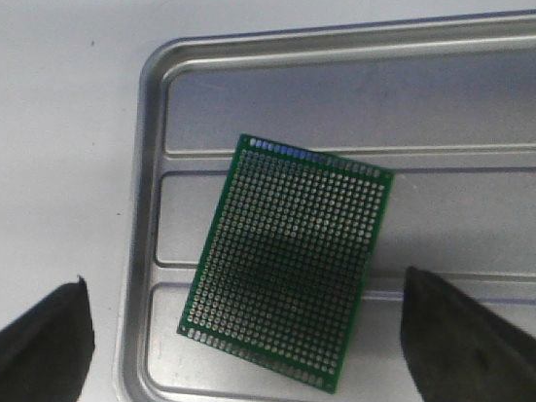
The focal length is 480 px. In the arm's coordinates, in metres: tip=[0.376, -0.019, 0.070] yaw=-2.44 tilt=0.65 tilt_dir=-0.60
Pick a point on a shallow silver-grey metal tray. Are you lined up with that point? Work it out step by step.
Shallow silver-grey metal tray: pixel (148, 251)
Going straight down, the gripper lands at: (282, 312)
Gap right in the picture ≈ -0.052 m
Gap up in the picture ≈ 0.023 m
Picture right, in the arm's axes = (cos(yaw), sin(yaw)) = (cos(-2.44), sin(-2.44)) = (-0.764, -0.645)
Picture up, in the arm's axes = (-sin(yaw), cos(yaw)) = (0.645, -0.764)
Move = gap right * picture right + gap up * picture up = -0.052 * (-0.764, -0.645) + 0.023 * (0.645, -0.764) = (0.055, 0.016) m
Target = tip + move = (0.376, -0.019) + (0.055, 0.016) = (0.431, -0.003) m
Distance to move = sqrt(0.055^2 + 0.016^2) = 0.057 m
Lined up (within 0.02 m)? 0.057 >= 0.02, so no
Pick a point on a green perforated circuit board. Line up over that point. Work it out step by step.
Green perforated circuit board: pixel (287, 260)
Going straight down, the gripper lands at: (282, 312)
Gap right in the picture ≈ 0.003 m
Gap up in the picture ≈ 0.019 m
Picture right, in the arm's axes = (cos(yaw), sin(yaw)) = (cos(-2.44), sin(-2.44)) = (-0.764, -0.645)
Picture up, in the arm's axes = (-sin(yaw), cos(yaw)) = (0.645, -0.764)
Move = gap right * picture right + gap up * picture up = 0.003 * (-0.764, -0.645) + 0.019 * (0.645, -0.764) = (0.010, -0.016) m
Target = tip + move = (0.376, -0.019) + (0.010, -0.016) = (0.386, -0.035) m
Distance to move = sqrt(0.010^2 + (-0.016)^2) = 0.019 m
Lined up before the move (within 0.02 m)? 0.019 < 0.02, so yes
